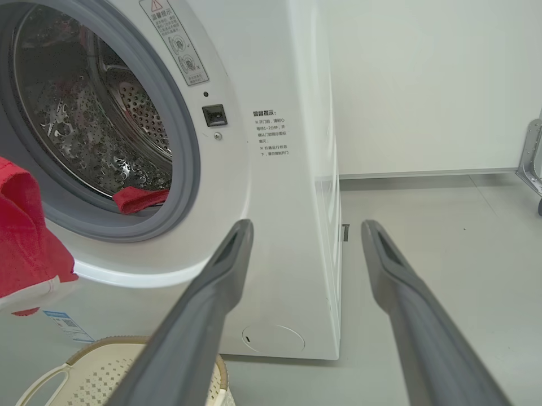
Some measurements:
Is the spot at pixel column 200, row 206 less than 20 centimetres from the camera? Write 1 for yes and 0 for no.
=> 0
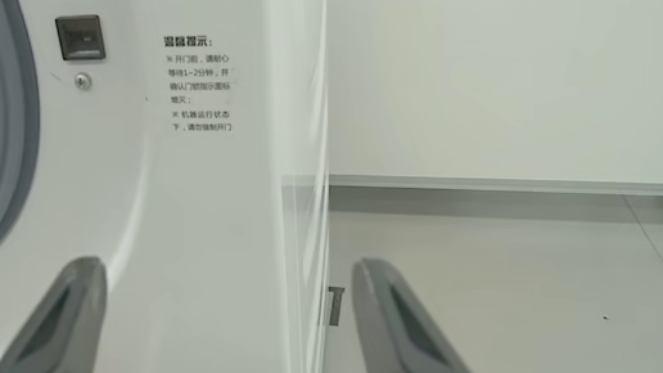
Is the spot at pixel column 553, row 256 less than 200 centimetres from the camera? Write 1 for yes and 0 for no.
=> 1
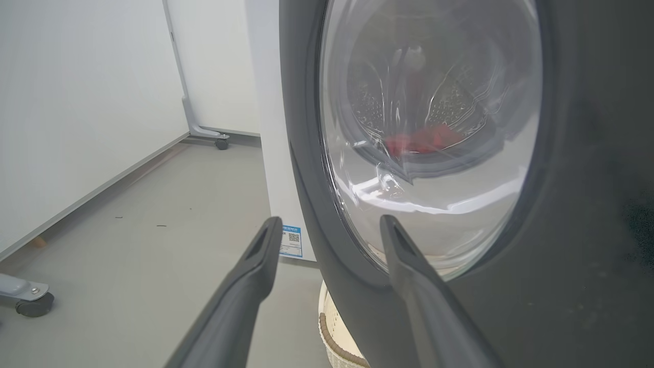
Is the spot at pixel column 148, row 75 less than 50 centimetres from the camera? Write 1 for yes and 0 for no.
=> 0
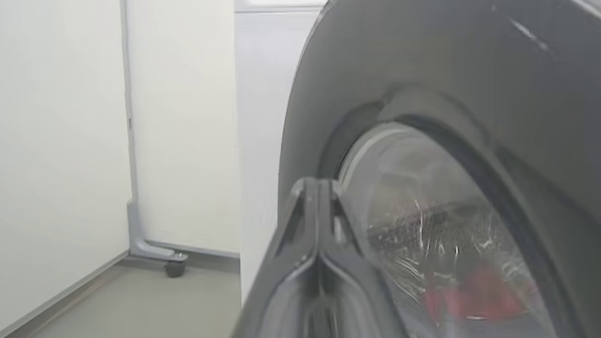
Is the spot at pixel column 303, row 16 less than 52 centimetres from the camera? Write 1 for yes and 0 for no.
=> 1
